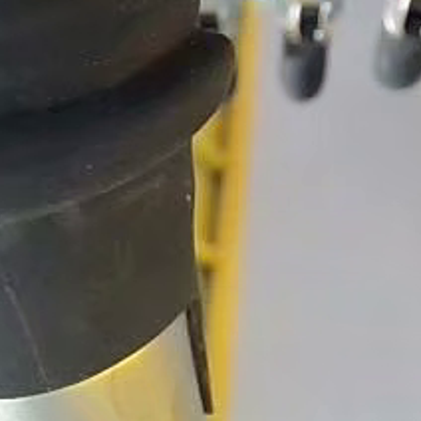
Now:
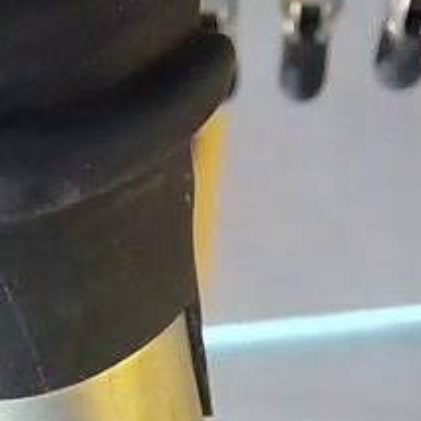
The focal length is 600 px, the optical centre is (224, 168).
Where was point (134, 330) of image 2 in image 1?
on the gripper
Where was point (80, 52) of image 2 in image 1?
on the gripper
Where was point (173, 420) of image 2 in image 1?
on the gripper
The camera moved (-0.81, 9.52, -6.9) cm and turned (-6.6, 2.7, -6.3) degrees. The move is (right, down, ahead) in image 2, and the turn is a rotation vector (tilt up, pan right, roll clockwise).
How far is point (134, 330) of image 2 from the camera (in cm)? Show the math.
Match in image 1: it moves with the camera, so can't triangulate
Depth by eye ≈ 7.8 cm
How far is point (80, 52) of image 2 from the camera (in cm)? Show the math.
Match in image 1: it moves with the camera, so can't triangulate
Depth by eye ≈ 5.7 cm
